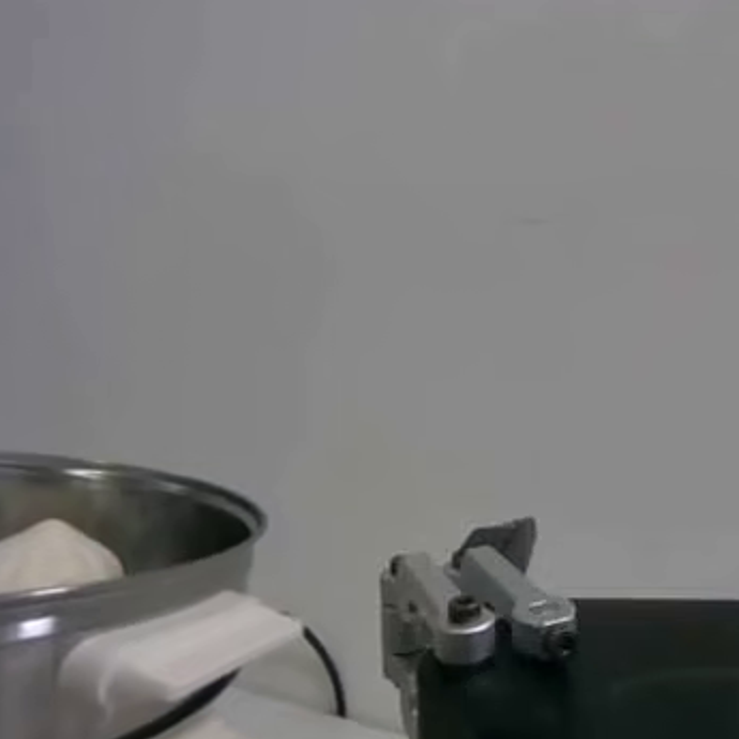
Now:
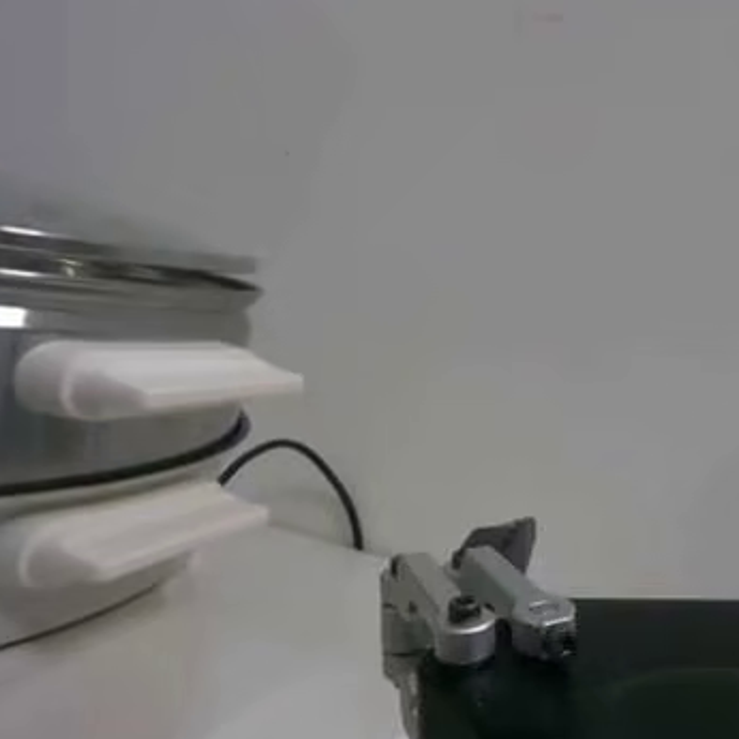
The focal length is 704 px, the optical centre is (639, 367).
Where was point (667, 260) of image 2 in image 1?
[634, 438]
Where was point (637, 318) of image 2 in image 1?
[607, 491]
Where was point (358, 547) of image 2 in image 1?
[342, 714]
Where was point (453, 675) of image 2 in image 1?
on the gripper
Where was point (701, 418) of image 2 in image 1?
[669, 586]
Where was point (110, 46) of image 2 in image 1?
[125, 236]
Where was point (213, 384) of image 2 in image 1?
[226, 654]
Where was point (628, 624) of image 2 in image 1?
on the gripper
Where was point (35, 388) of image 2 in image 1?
[75, 685]
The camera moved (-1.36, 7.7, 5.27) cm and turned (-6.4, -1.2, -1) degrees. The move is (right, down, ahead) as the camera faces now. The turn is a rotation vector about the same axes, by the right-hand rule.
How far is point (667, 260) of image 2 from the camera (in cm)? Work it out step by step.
In image 1: (634, 438)
Lens distortion: small
With the camera's turn undone = (634, 438) rotated by (6.4, 1.2, 1) degrees = (648, 359)
Disparity in y = 359 - 260 = 99 px
Pixels from centre = 359 - 367 = -8 px
Depth = (focal length * move down - pixels from centre * move ahead) / disparity = (704 * 7.7 - (-8) * 5.27) / 99 = (5420.8 - (-42.16)) / 99 = 5462.96 / 99 = 55.2 cm
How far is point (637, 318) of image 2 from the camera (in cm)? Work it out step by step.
In image 1: (607, 491)
Lens distortion: small
With the camera's turn undone = (607, 491) rotated by (6.4, 1.2, 1) degrees = (621, 411)
Disparity in y = 411 - 318 = 93 px
Pixels from centre = 411 - 367 = 44 px
Depth = (focal length * move down - pixels from centre * move ahead) / disparity = (704 * 7.7 - 44 * 5.27) / 93 = (5420.8 - 231.88) / 93 = 5188.92 / 93 = 55.8 cm
